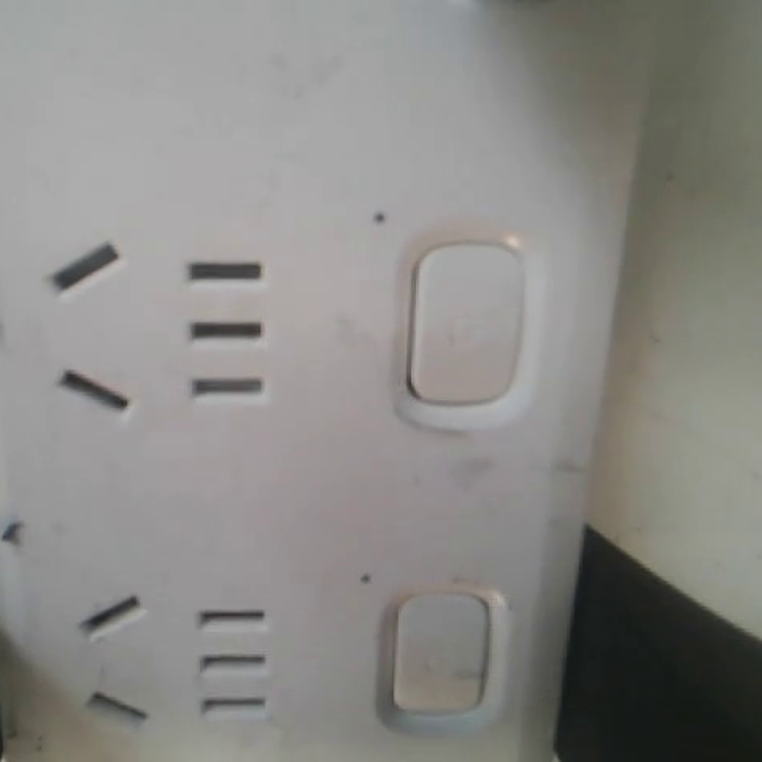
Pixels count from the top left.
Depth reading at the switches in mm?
roughly 64 mm
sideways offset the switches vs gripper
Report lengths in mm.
right: 15 mm
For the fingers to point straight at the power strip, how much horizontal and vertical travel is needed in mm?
right: 1 mm / up: 39 mm
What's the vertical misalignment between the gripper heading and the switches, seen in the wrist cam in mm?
up: 50 mm
